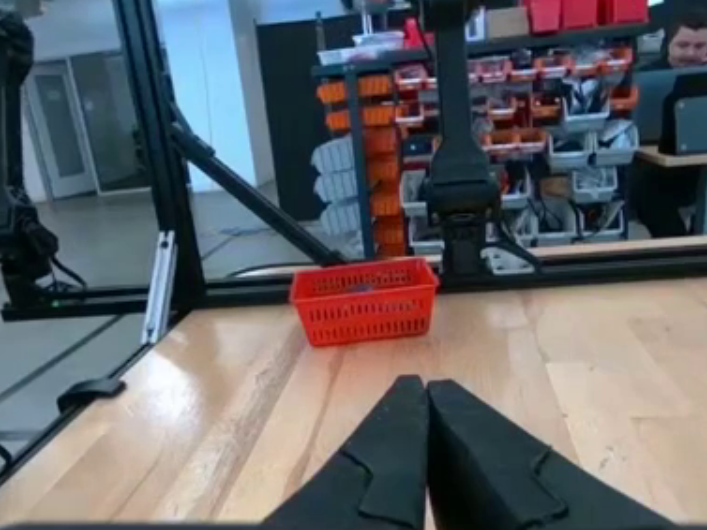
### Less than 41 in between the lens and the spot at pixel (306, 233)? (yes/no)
yes

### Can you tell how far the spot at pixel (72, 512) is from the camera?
Roughly 15.9 in.

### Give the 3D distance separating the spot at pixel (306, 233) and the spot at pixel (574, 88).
About 63.8 in.

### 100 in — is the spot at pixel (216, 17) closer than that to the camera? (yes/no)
no

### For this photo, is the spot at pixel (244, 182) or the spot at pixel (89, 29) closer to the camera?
Going with the spot at pixel (244, 182).

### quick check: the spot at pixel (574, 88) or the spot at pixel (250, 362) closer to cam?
The nearer one is the spot at pixel (250, 362).

